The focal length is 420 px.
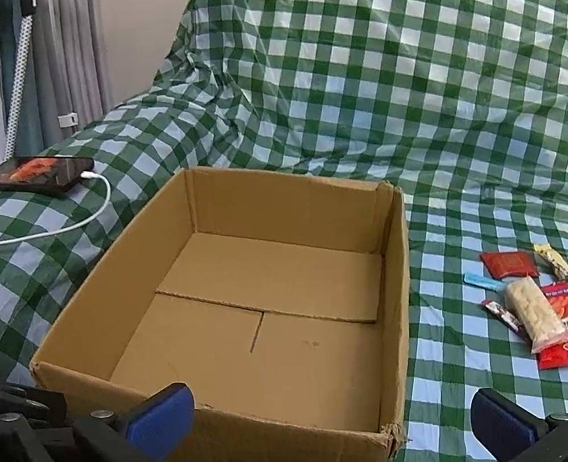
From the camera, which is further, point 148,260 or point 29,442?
point 148,260

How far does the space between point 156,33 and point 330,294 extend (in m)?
0.90

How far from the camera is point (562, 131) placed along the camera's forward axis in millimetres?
653

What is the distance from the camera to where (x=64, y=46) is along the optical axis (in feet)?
2.98

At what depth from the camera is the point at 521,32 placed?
0.63m

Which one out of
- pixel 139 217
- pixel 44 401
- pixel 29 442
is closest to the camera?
pixel 29 442

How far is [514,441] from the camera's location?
3.39 inches

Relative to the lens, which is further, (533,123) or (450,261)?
(533,123)

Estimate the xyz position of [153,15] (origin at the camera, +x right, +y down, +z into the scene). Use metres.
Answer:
(-0.355, -0.579, 1.000)

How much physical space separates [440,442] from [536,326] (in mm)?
193

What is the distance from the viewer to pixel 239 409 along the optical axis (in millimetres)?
364

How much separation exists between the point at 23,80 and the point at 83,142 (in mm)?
388

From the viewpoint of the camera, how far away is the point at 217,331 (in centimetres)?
45.0

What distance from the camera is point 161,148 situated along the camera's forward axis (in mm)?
634

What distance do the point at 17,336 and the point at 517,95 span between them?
32.59 inches

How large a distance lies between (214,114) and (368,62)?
296 millimetres

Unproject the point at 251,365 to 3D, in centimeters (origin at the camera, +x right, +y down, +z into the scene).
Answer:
(-3.4, 13.2, 41.0)

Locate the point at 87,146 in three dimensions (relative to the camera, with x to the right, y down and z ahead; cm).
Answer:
(-28.2, -12.7, 56.0)

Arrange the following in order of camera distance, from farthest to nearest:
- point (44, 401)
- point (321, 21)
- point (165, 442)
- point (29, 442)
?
point (321, 21) > point (44, 401) > point (165, 442) > point (29, 442)

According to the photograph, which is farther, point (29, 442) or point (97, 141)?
point (97, 141)

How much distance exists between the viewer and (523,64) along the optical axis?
646 mm

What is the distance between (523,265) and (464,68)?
37.2cm

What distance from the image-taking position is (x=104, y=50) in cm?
107.7
